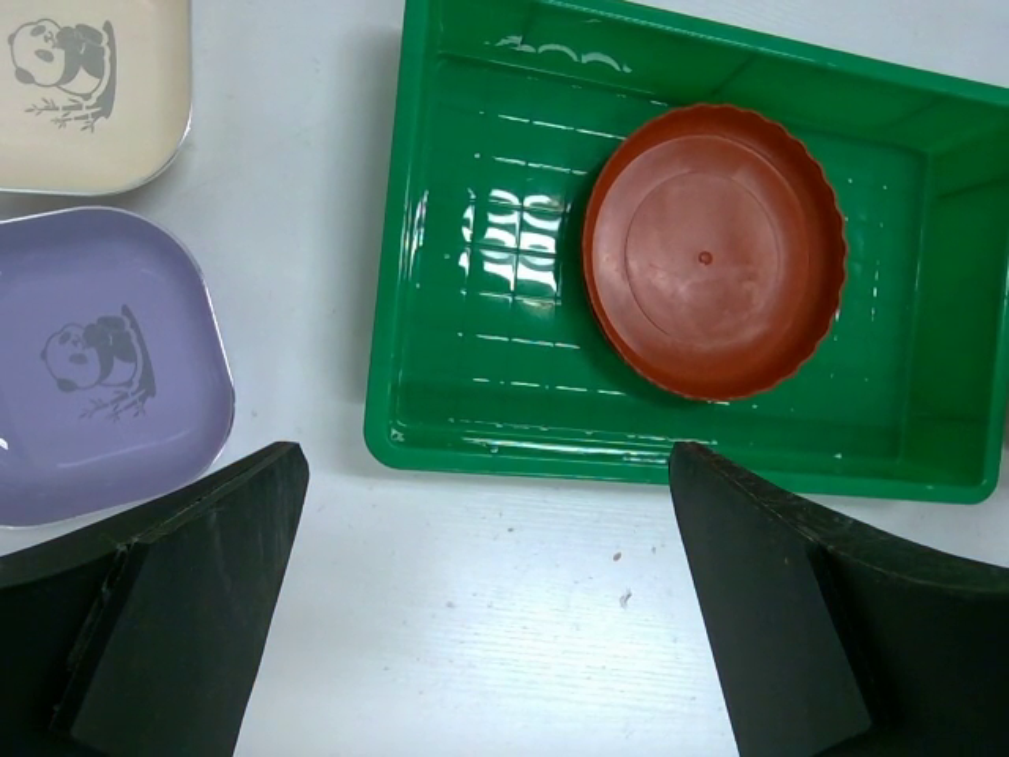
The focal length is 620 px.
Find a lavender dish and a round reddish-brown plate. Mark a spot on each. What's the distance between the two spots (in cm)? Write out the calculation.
Lavender dish: pixel (117, 393), depth ≈ 32.3 cm
Round reddish-brown plate: pixel (713, 243), depth ≈ 38.0 cm
Gap across the image ≈ 34.6 cm
Depth gap = 38.0 - 32.3 = 5.7 cm
Distance = sqrt(gap across the image^2 + depth gap^2) = sqrt(34.6^2 + 5.7^2) = 35.1 cm
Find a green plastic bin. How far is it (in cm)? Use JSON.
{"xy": [498, 377], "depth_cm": 36.2}
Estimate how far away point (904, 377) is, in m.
0.414
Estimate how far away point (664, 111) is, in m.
0.378
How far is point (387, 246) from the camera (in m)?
0.294
